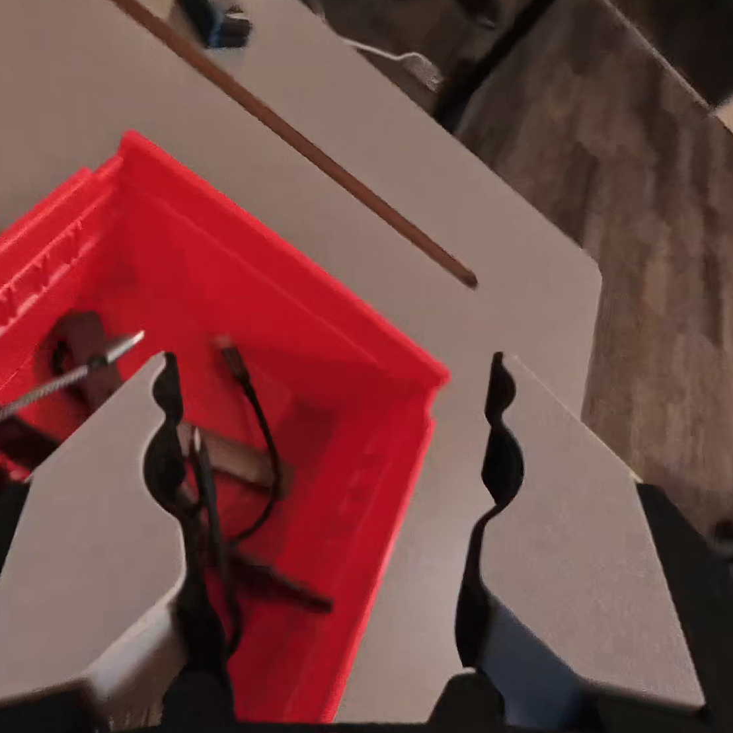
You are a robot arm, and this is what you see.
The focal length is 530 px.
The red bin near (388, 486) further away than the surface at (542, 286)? No.
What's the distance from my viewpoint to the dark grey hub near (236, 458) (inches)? Roughly 12.4 in.
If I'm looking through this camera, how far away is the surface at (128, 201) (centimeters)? 28.5 cm or so.
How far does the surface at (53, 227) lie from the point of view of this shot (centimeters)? Approximately 23.5 cm.
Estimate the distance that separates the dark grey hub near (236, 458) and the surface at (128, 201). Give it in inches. Estimated: 6.1 in.
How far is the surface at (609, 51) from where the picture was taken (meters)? Looks like 3.028 m.
